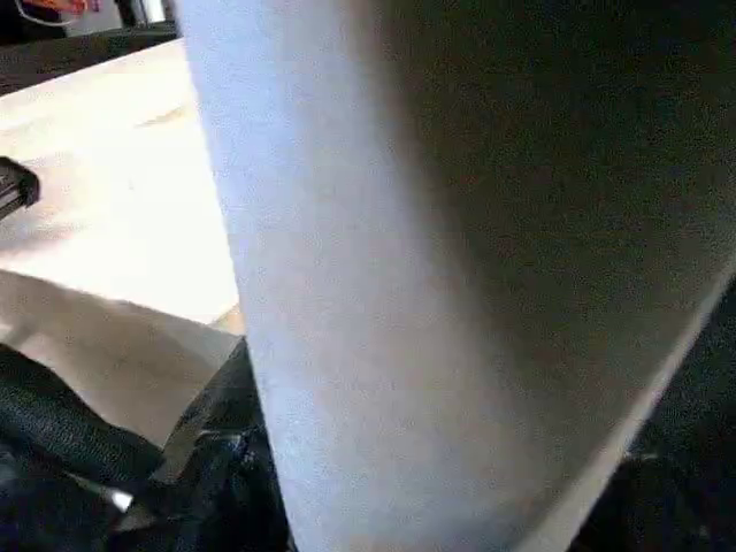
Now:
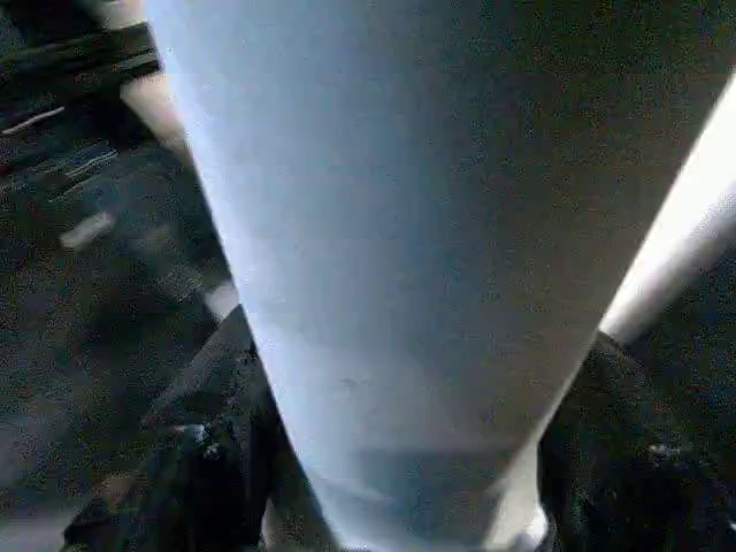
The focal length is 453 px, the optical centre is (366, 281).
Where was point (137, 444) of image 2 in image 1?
on the gripper
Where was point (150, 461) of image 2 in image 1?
on the gripper
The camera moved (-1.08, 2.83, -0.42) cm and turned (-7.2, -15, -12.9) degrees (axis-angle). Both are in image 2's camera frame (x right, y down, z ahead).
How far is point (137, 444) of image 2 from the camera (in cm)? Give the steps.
Match in image 1: it moves with the camera, so can't triangulate
Depth: about 6.3 cm
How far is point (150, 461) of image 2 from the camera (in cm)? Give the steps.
Match in image 1: it moves with the camera, so can't triangulate
Depth: about 6.2 cm
